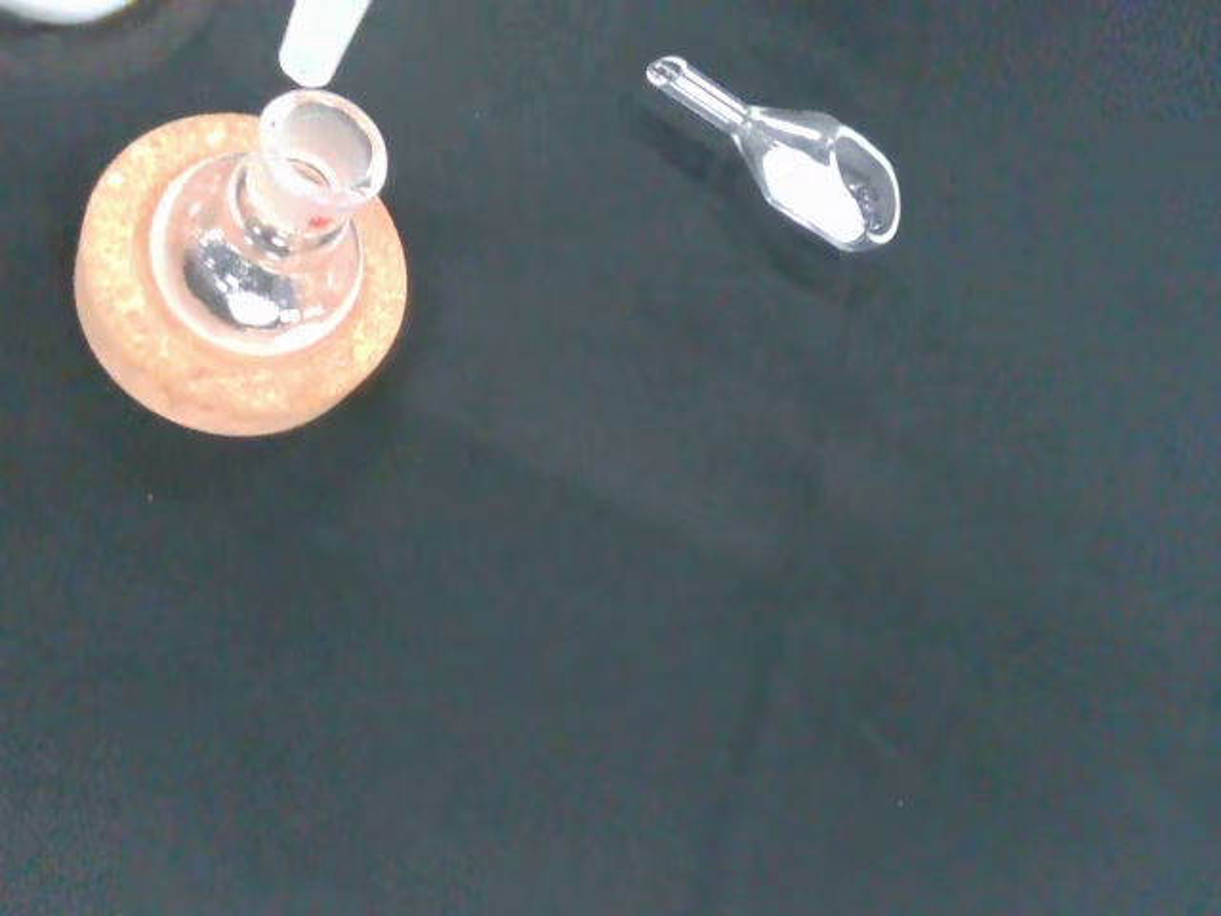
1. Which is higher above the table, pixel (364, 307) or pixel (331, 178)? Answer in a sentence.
Pixel (331, 178) is higher.
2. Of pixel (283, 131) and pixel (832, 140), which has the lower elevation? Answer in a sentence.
It's pixel (832, 140).
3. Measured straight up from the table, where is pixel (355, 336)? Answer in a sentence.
Its height is 0.033 metres.
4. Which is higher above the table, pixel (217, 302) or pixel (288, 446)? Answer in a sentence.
Pixel (217, 302) is higher.
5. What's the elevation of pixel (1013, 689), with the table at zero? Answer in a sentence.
Its height is 0.000 metres.
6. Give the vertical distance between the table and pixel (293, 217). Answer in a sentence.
It's 0.071 metres up.
